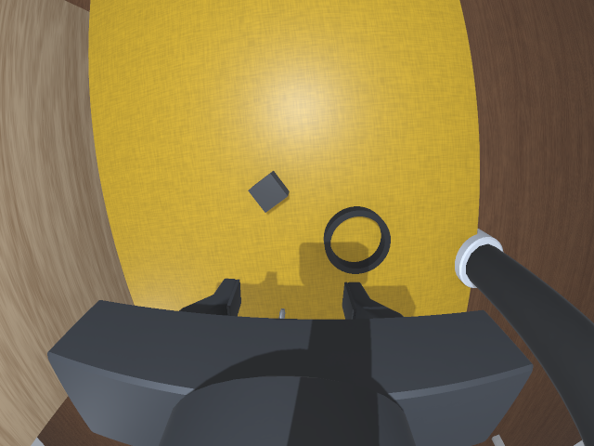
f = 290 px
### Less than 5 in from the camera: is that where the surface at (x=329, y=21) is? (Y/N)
N

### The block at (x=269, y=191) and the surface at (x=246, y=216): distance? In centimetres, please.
6.8 cm

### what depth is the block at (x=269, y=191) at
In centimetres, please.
36.3 cm

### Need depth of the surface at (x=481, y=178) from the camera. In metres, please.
1.155 m

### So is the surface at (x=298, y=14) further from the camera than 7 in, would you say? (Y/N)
Y

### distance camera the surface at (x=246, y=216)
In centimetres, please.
41.1 cm

